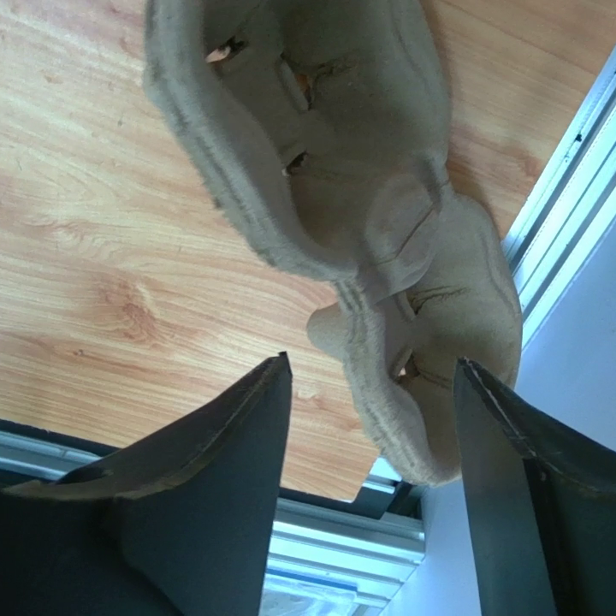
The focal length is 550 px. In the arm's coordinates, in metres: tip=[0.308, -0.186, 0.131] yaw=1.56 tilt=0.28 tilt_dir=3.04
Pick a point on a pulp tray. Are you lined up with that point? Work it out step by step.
Pulp tray: pixel (307, 155)
Going straight down, the gripper lands at: (368, 298)
Offset right in the image ≈ -0.022 m
Offset up in the image ≈ 0.028 m
Image right, in the arm's axes = (cos(yaw), sin(yaw)) = (cos(1.56), sin(1.56)) = (0.011, 1.000)
Image up, in the arm's axes = (-sin(yaw), cos(yaw)) = (-1.000, 0.011)
Move = offset right * image right + offset up * image up = -0.022 * (0.011, 1.000) + 0.028 * (-1.000, 0.011) = (-0.028, -0.022) m
Target = tip + move = (0.308, -0.186) + (-0.028, -0.022) = (0.280, -0.208) m
Distance to move = sqrt((-0.028)^2 + (-0.022)^2) = 0.036 m
Lined up (within 0.02 m)? 0.036 >= 0.02, so no
